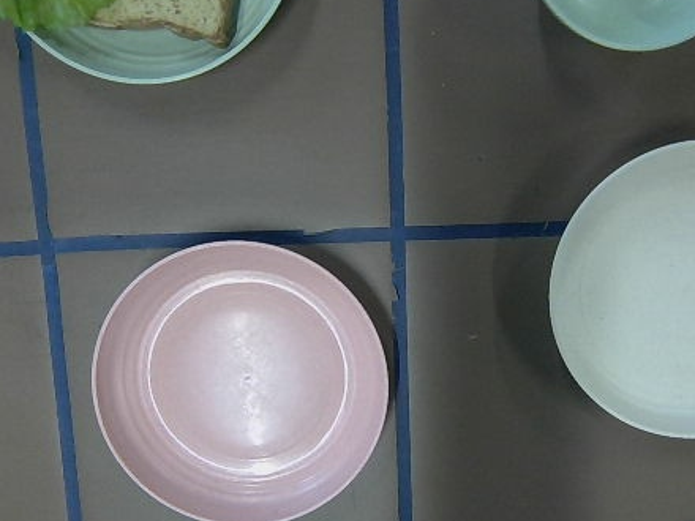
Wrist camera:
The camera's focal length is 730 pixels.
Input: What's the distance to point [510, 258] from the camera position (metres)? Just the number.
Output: 0.499
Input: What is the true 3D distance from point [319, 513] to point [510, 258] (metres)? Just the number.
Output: 0.233
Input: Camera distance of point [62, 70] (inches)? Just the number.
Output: 19.7
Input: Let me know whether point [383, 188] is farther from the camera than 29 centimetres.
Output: yes
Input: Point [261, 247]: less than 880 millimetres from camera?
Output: yes
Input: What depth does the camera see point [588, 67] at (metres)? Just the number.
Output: 0.479
